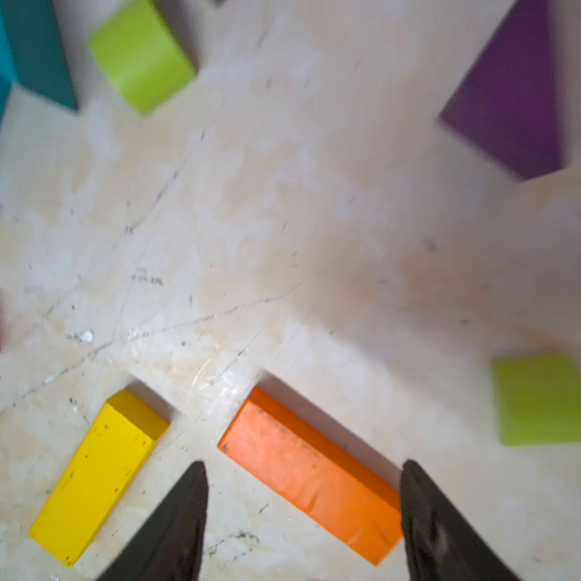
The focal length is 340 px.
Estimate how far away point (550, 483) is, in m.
0.150
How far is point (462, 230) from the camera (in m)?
0.139
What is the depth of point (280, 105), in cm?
14.2
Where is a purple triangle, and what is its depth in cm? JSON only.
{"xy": [503, 105], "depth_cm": 10.7}
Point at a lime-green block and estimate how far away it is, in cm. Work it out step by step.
Position in the image: (141, 57)
Edge pixels: (108, 78), (172, 36)
Size in the image = √((172 − 108)² + (78 − 36)²) = 77 px
Actual size ≈ 3.0 cm
Distance from the camera = focal length × actual size ÷ size in the image = 340 × 3.0 ÷ 77 = 13.2 cm
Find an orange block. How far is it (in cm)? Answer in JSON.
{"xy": [303, 466], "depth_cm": 14.8}
